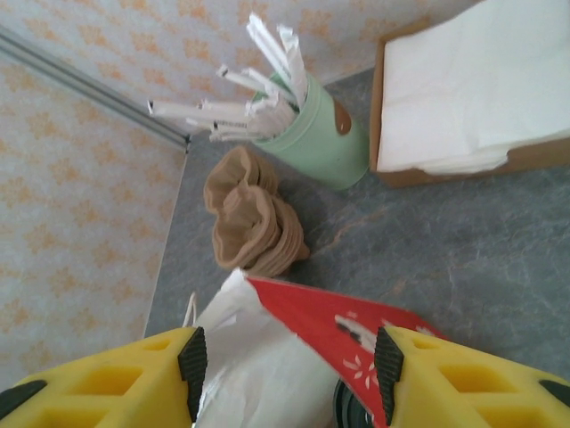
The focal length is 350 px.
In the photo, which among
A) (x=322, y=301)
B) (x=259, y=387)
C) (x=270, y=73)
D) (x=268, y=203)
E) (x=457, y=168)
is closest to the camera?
(x=322, y=301)

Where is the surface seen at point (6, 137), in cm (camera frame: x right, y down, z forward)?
(-52.4, -13.6, 64.1)

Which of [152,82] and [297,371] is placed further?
[152,82]

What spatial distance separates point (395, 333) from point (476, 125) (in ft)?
1.17

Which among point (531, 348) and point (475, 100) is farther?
point (475, 100)

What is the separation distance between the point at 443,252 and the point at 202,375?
0.36 m

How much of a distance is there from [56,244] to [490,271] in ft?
2.45

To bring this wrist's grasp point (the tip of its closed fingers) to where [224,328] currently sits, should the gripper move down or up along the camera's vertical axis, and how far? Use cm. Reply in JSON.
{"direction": "down", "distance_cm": 4.2}

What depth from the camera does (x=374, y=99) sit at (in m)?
0.45

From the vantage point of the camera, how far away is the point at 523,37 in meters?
0.36

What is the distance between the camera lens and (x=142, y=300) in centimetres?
81.1

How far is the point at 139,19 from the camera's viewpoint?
1.857 feet

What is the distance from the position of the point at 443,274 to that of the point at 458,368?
13.63 inches

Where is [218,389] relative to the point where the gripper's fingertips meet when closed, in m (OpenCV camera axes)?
(-0.056, 0.106, 0.182)

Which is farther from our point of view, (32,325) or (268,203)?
(32,325)

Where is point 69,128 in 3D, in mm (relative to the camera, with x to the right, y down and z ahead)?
(-459, -172, 724)

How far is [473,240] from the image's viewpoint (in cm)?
37.6

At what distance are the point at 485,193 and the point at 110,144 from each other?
0.75 meters

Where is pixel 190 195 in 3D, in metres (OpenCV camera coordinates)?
(-0.220, -0.034, 0.778)

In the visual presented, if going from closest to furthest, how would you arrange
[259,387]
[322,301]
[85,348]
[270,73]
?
[322,301] → [259,387] → [270,73] → [85,348]

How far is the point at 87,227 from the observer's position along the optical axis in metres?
0.73

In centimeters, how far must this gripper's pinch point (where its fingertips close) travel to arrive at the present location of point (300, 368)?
25.0

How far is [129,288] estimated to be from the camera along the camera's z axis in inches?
31.18

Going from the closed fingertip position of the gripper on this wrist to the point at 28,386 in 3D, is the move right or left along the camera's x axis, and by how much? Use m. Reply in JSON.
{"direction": "left", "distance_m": 0.047}

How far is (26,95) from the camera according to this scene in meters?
0.67

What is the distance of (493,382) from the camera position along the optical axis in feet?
0.21

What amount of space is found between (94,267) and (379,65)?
68.1 centimetres
